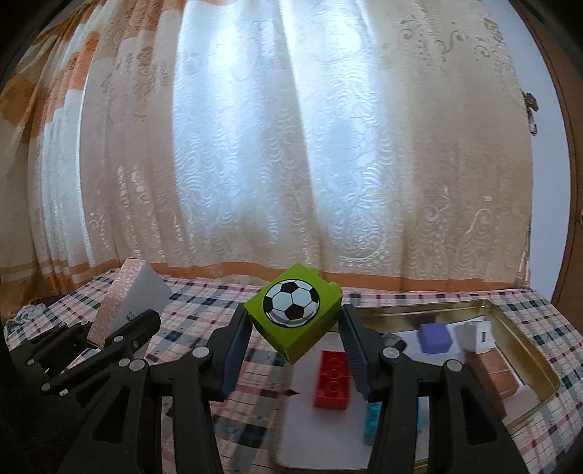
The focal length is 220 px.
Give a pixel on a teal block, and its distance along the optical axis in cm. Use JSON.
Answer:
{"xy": [373, 419], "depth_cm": 13.4}

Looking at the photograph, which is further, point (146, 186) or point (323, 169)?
point (146, 186)

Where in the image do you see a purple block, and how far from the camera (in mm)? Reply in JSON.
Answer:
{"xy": [434, 337], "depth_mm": 223}

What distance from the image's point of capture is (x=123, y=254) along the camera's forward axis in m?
0.512

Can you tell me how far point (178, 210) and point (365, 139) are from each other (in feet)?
1.242

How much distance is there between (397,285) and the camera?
38.4 cm

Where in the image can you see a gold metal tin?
(523, 338)

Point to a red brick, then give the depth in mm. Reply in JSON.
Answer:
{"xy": [331, 379], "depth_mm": 184}

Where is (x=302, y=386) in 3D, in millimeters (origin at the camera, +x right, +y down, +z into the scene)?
(9, 138, 199)

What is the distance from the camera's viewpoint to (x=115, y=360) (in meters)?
0.079

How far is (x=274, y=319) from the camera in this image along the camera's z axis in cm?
9.8

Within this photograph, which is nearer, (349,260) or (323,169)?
(323,169)

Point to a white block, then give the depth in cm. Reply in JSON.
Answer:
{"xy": [475, 335], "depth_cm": 18.0}

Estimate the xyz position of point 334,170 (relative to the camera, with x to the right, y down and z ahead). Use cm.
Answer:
(6.6, -13.1, 34.1)

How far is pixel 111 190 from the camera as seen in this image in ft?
1.453

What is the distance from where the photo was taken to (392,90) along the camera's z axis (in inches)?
10.70

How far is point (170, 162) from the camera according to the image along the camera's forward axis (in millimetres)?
373

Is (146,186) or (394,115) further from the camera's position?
(146,186)

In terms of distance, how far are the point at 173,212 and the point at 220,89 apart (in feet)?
0.913

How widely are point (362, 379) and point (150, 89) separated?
0.597 m

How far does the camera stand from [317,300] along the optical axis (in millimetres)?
103

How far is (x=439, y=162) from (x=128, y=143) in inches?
25.97
